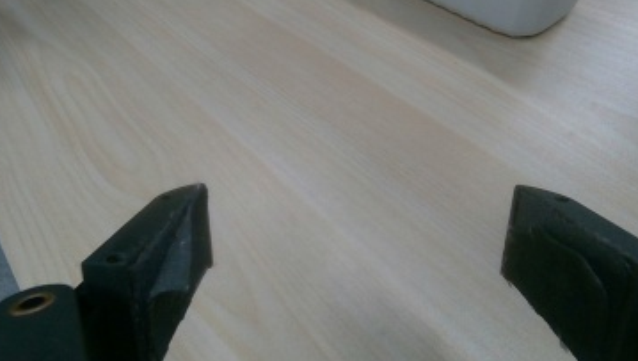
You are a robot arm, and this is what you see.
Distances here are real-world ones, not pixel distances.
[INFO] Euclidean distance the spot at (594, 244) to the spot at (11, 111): 28.0 cm
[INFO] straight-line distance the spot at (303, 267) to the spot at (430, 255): 5.2 cm
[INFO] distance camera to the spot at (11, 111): 22.3 cm
